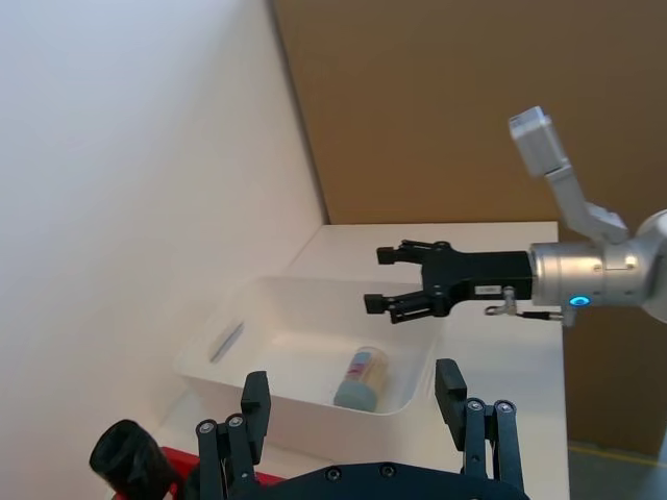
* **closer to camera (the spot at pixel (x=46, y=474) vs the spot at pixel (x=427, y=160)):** the spot at pixel (x=46, y=474)
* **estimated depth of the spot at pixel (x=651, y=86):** 23 inches
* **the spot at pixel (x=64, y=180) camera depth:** 17 inches
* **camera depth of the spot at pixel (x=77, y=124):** 18 inches
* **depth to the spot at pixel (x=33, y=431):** 17 inches
